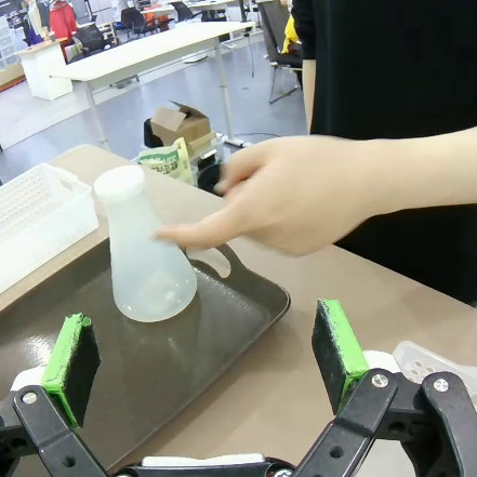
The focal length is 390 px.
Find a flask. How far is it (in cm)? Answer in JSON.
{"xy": [155, 277], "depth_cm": 41.6}
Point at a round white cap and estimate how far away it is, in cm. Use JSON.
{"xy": [121, 184], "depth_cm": 36.5}
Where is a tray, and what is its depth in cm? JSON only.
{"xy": [157, 366], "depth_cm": 39.7}
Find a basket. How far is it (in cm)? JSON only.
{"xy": [8, 216], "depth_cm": 69.5}
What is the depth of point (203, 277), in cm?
49.1
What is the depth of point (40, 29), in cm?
466.3
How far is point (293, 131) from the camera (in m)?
2.728
